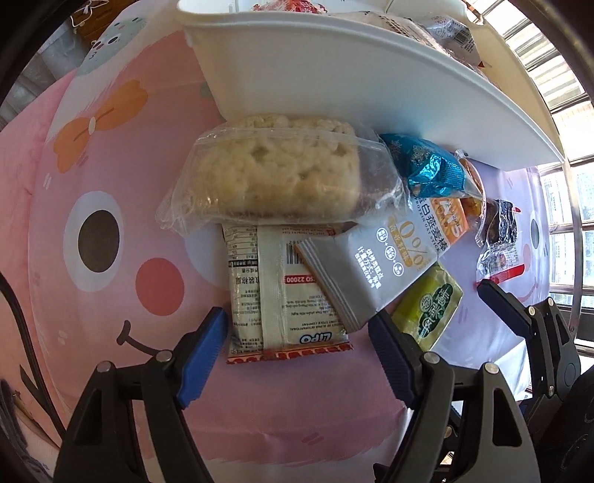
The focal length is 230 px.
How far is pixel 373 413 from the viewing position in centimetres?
13.4

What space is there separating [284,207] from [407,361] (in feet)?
0.26

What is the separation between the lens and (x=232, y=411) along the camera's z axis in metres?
0.12

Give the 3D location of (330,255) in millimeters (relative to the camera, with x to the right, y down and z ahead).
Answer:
(16, 1, 106)

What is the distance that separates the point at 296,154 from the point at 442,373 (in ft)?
0.34

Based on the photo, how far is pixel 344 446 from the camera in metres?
0.13

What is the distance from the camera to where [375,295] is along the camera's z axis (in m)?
0.10

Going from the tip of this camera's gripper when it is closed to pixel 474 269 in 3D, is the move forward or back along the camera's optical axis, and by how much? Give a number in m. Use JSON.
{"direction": "forward", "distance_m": 0.019}

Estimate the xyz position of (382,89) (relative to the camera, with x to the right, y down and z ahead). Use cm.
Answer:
(3.9, -7.4, 7.9)

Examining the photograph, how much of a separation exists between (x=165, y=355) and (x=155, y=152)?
121mm

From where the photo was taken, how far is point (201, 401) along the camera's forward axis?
117 millimetres

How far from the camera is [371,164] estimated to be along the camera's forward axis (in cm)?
9.9

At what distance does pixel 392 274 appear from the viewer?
10.9 cm

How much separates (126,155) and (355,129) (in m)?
0.15

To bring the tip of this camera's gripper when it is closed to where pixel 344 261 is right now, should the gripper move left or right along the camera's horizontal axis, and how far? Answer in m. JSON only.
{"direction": "right", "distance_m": 0.023}

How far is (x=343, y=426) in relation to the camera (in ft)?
0.43

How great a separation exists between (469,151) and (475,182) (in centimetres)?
3.0

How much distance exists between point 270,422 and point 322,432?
0.04m

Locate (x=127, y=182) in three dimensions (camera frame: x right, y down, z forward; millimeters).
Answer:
(-109, -45, 114)

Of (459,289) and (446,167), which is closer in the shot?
(446,167)

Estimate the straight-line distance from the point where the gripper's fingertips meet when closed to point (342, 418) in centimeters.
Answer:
9.1

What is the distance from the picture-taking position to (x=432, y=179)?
0.308 feet

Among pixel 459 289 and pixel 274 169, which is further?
pixel 459 289

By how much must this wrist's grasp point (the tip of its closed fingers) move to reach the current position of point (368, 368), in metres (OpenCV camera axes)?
(0.049, 0.043, 0.003)

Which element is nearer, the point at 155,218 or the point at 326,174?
the point at 326,174
